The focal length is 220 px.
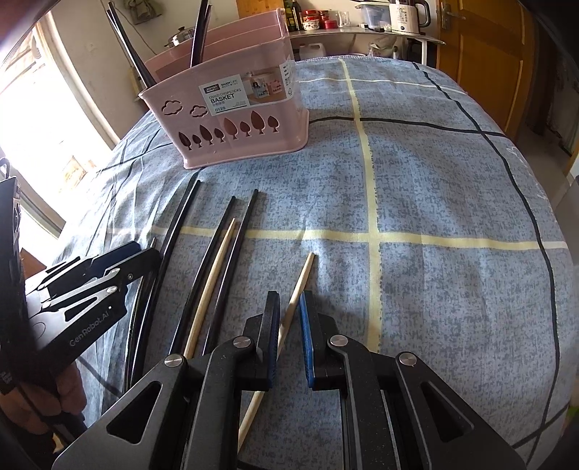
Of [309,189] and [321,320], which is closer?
[321,320]

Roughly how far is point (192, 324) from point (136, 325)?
0.061 meters

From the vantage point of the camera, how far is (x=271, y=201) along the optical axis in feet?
0.562

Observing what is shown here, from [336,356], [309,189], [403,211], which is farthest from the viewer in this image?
[309,189]

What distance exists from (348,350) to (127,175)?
36.7 cm

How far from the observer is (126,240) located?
0.628 feet

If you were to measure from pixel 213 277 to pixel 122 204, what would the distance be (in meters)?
0.196

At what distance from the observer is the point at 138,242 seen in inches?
7.27

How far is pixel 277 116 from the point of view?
175mm

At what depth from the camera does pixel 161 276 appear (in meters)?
0.158

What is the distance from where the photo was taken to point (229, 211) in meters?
0.177

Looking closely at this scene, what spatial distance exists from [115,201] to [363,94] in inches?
14.79

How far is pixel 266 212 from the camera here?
0.548 feet

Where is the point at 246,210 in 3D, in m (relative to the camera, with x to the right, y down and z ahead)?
(-0.032, -0.025, 0.169)

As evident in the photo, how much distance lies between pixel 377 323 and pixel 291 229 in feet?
0.275

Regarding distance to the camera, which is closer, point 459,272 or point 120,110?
point 459,272

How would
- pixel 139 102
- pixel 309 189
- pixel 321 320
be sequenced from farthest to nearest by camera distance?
pixel 139 102, pixel 309 189, pixel 321 320

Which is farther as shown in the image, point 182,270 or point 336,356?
point 182,270

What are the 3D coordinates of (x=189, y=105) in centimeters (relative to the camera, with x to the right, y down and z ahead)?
(-9.1, -12.7, 16.2)

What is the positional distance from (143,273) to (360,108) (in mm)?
282

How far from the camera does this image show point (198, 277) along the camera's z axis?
0.148 metres

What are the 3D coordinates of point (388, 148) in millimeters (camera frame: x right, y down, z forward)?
(89, -84, 171)

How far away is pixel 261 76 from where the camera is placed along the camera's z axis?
5.48 inches
